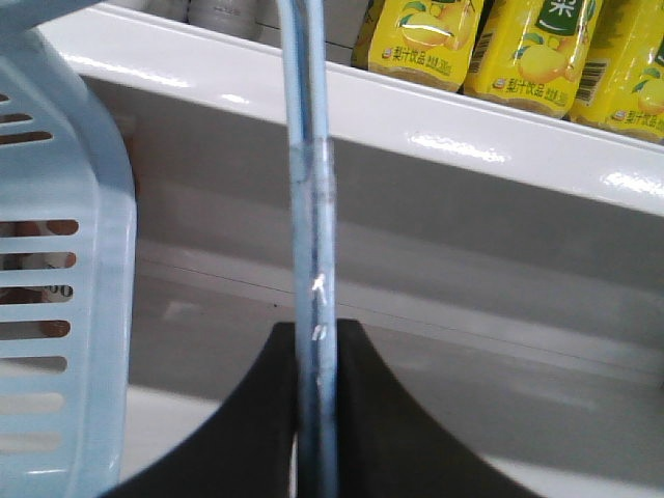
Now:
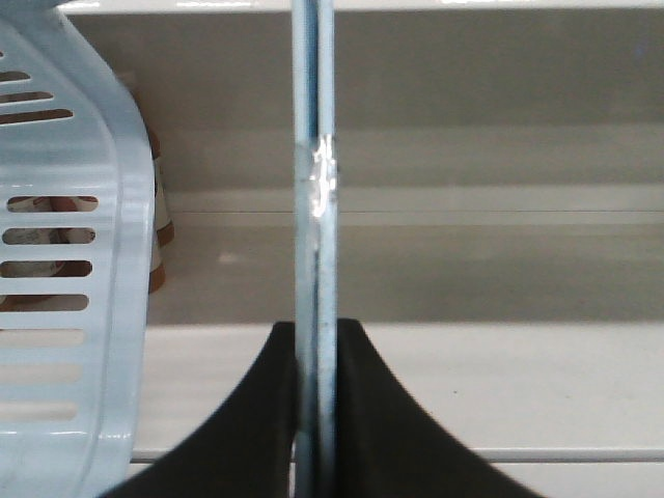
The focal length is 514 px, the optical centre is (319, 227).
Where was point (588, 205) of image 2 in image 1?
[527, 344]
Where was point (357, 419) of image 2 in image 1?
on the gripper
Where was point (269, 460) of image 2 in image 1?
on the gripper
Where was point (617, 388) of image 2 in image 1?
out of view
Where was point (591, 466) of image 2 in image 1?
out of view
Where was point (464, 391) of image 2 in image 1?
out of view
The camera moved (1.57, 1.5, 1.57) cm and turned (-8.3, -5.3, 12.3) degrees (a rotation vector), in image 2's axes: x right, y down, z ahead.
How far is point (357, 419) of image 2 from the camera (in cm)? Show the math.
Match in image 1: it moves with the camera, so can't triangulate
Estimated depth: about 7.6 cm
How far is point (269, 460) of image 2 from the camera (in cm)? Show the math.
Match in image 1: it moves with the camera, so can't triangulate
Estimated depth: about 6.6 cm
